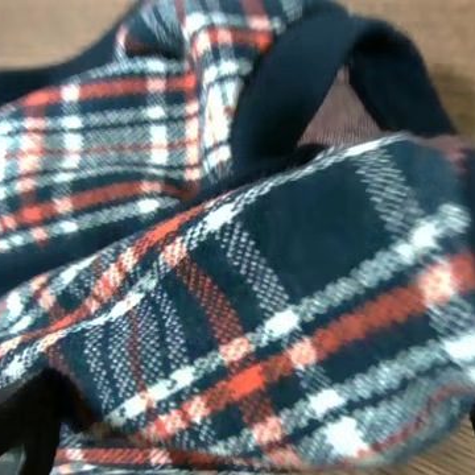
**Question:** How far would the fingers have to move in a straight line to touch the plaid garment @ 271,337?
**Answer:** 2.3 centimeters

